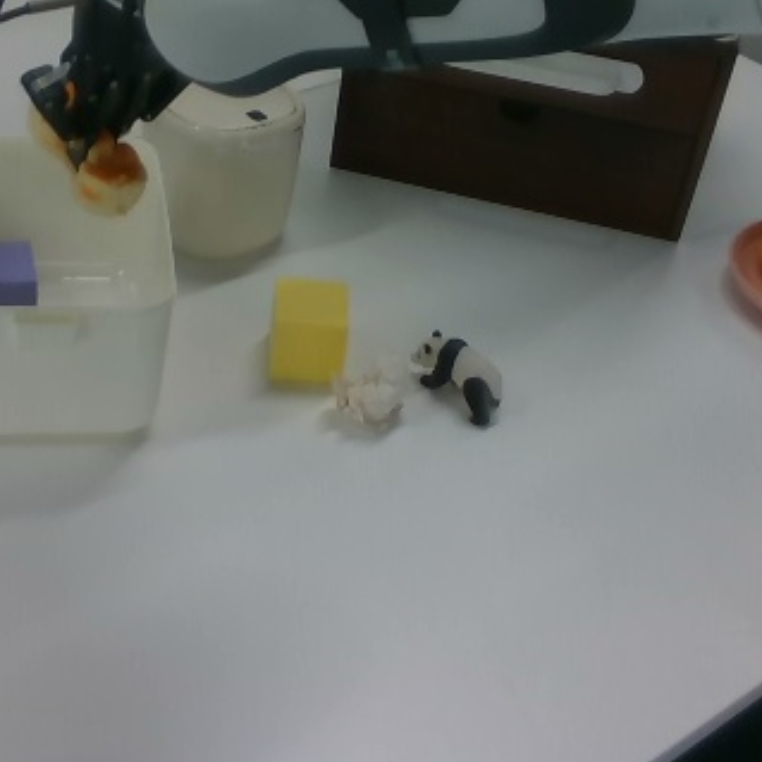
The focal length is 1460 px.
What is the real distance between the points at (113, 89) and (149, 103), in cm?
5.8
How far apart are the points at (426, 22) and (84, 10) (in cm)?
29.4
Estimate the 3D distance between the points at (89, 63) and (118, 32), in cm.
4.3
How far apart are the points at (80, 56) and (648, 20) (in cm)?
39.5
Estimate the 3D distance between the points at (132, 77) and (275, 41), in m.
0.268
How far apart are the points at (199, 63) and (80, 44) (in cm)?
20.4
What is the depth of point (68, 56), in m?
0.942
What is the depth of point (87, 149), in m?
1.015
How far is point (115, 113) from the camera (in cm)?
101.1
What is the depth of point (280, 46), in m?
0.720
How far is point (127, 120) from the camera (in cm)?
100.9
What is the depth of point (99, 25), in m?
0.901
